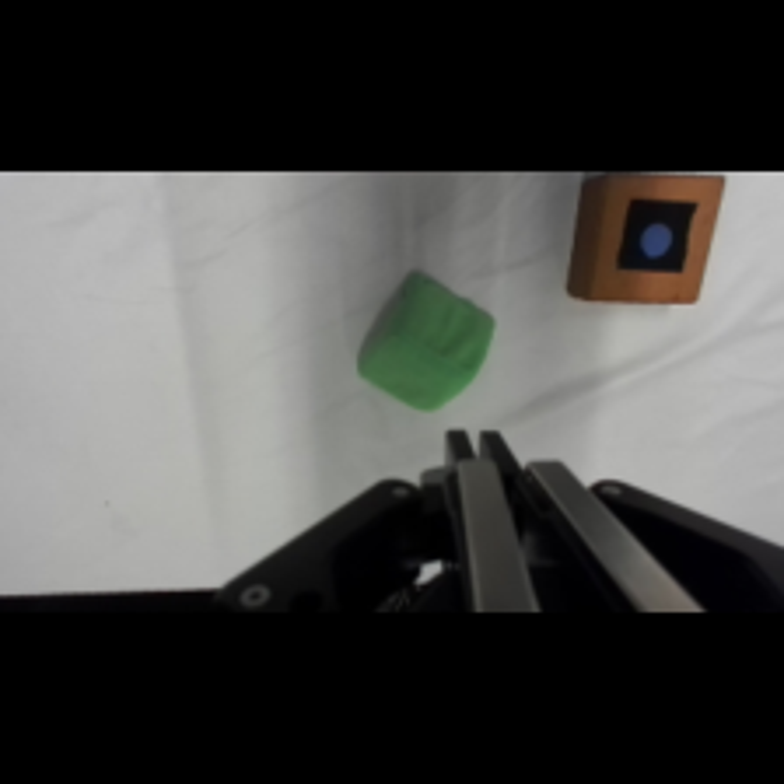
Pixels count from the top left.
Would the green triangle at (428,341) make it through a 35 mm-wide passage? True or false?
false
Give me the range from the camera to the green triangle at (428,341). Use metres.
0.336
